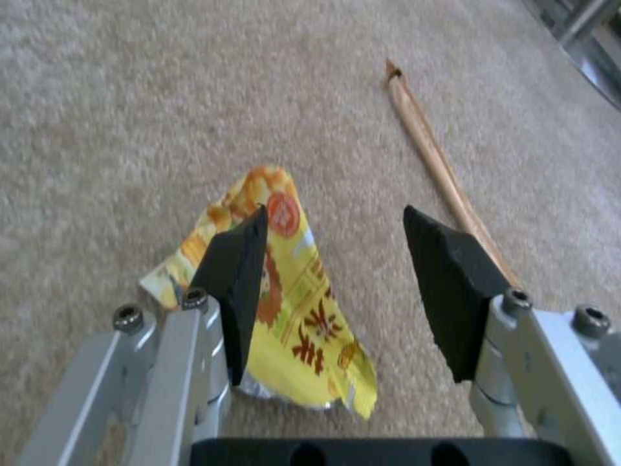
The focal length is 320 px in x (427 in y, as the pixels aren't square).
[request] What depth does the camera see the yellow wrapper @ (305, 323) at in millimeters? Roughly is fine. Answer in JSON.
[reply] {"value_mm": 160}
[request] How far into the scene is pixel (369, 424), counting from the camera in millimeters? Roughly is fine. Answer in JSON.
[reply] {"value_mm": 169}
[request] farther from camera: pixel (328, 382) or pixel (434, 20)? Answer in JSON.
[reply] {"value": "pixel (434, 20)"}
[request] Give me the depth of pixel (422, 182). Report lengths in millimeters. Roughly is fine. Answer in JSON.
[reply] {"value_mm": 281}
[request] Given pixel (590, 33) and pixel (132, 149), return the one closer to the camera. Answer in JSON.
[reply] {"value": "pixel (132, 149)"}
[request] How far away from the viewer does pixel (326, 340) sit in millimeters? Roughly is fine. Answer in JSON.
[reply] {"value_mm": 160}
[request] Measure how far pixel (590, 33) and the yellow wrapper @ (305, 323) are from each other. Report lengths in millimeters. Roughly is fine. Answer in JSON.
[reply] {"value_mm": 1268}
